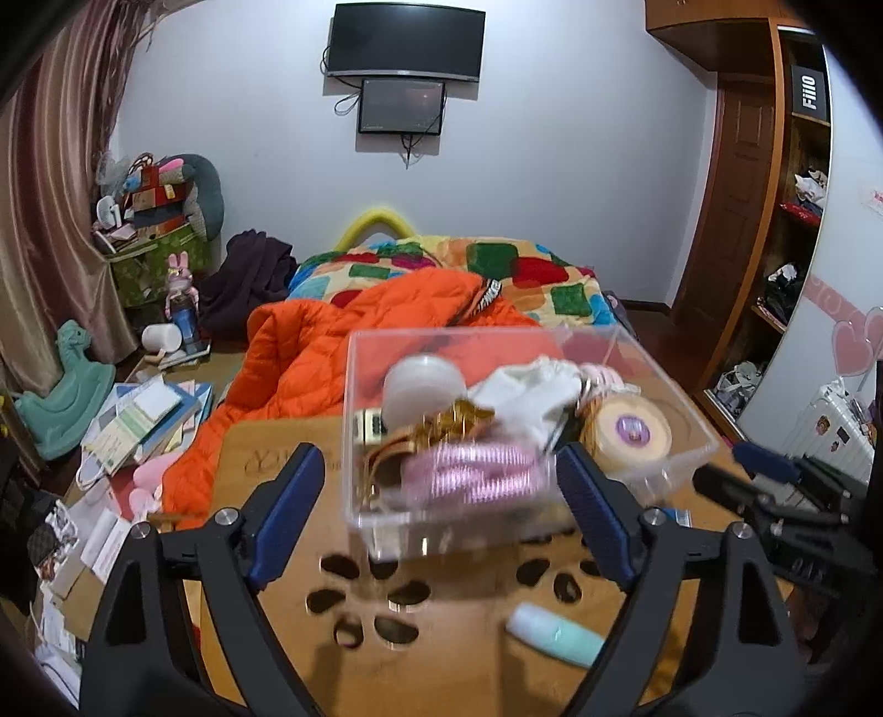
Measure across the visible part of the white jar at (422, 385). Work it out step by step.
Physical span ≈ 6.1 cm
Edge pixels: (381, 405), (458, 368)
Span in pixels = sqrt((458 - 381)^2 + (405 - 368)^2) = 85 px
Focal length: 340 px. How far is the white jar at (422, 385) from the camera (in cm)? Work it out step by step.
Depth = focal length * physical span / span in pixels = 340 * 6.1 / 85 = 24.4 cm
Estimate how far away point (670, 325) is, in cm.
208.4
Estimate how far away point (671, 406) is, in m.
0.230
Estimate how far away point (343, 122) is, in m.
1.313
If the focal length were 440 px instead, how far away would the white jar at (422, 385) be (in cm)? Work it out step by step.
Depth = focal length * physical span / span in pixels = 440 * 6.1 / 85 = 31.6 cm
